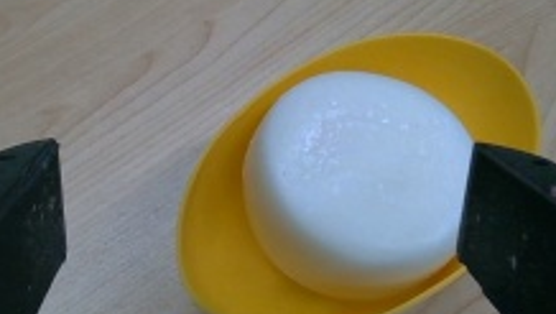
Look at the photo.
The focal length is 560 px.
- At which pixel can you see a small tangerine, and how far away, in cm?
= not in the image
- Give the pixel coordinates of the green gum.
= not in view
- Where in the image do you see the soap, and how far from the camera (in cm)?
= [353, 174], 15.0 cm
